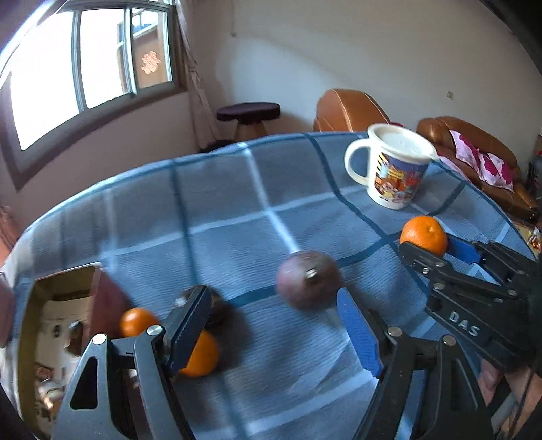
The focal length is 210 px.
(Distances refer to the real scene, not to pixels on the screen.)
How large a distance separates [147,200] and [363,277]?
26.7 cm

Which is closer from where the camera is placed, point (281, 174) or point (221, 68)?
point (281, 174)

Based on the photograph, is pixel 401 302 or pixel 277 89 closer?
pixel 401 302

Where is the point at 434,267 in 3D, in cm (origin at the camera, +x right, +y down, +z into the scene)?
(10.8, 2.3, 10.8)

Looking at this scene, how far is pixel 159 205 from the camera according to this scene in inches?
9.21

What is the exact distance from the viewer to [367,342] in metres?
0.072

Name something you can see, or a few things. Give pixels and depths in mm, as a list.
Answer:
- cloth (236, 202): 255 mm

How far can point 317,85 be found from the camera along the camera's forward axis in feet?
5.885

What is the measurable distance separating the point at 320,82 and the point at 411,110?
115.5cm

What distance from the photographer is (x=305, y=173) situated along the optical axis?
278 mm

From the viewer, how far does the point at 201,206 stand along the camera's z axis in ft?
0.805

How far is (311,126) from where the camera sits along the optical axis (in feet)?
7.065

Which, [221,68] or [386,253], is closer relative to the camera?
[386,253]

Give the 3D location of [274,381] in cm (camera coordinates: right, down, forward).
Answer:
(0.1, 10.5, 11.9)

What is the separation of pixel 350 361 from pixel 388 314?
0.056 m

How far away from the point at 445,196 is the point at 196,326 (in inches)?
13.79

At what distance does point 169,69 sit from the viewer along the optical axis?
1.378m

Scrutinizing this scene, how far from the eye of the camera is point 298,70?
1699 millimetres
